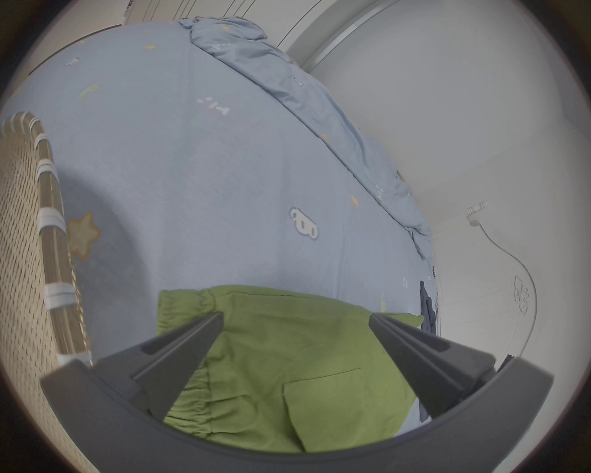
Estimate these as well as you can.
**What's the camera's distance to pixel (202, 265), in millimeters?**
approx. 118 millimeters

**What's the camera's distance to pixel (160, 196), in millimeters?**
approx. 110 millimeters

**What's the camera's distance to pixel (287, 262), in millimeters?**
approx. 175 millimeters

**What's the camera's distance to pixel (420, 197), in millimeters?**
approx. 1392 millimeters

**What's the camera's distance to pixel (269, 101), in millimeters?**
approx. 280 millimeters

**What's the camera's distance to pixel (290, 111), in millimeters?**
approx. 323 millimeters

